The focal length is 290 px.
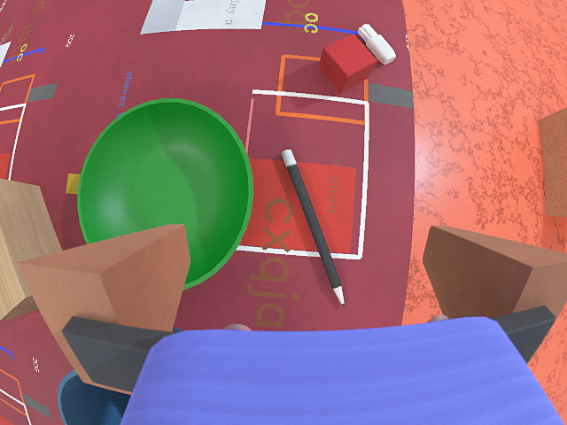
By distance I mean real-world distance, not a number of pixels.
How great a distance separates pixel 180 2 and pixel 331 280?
0.29m

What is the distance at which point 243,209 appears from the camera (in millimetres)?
189

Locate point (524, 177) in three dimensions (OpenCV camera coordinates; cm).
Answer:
(121.2, -17.6, 112.0)

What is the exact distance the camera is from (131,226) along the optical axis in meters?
0.21

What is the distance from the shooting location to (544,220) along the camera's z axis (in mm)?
1110

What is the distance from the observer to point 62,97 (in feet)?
0.73

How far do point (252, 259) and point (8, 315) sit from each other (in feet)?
0.70

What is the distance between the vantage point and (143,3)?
0.23 m

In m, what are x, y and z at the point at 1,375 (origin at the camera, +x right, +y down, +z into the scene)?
(-0.356, 0.206, 0.204)

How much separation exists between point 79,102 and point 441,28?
1619 mm

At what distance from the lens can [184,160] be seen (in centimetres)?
21.6

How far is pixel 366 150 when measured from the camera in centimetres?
22.2

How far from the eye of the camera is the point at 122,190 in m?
0.21

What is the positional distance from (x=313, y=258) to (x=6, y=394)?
1.406ft

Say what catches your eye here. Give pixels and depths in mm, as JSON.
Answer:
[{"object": "block", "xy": [8, 240], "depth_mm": 153}, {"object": "bowl", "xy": [169, 181], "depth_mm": 215}, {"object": "cube", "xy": [346, 63], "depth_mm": 194}, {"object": "plug", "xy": [376, 44], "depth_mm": 215}, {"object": "pen", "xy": [314, 224], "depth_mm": 210}]
